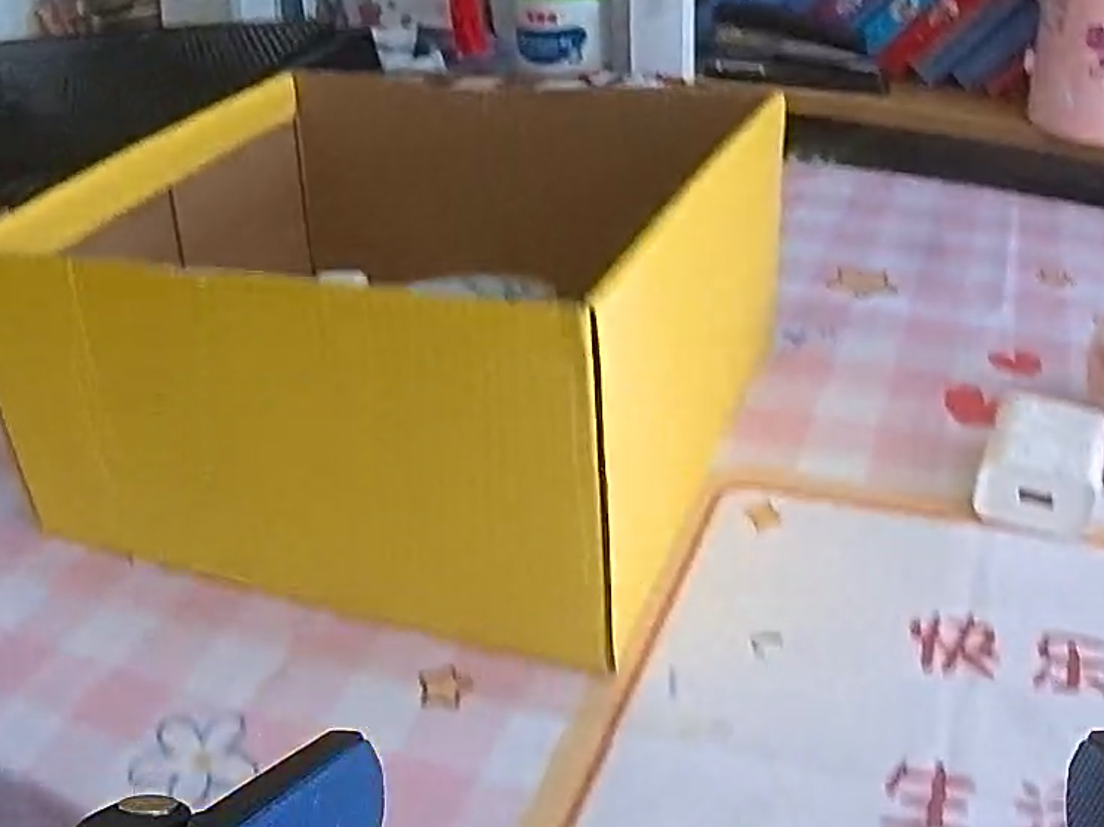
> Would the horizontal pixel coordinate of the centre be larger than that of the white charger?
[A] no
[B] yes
[A]
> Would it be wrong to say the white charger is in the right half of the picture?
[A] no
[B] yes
[A]
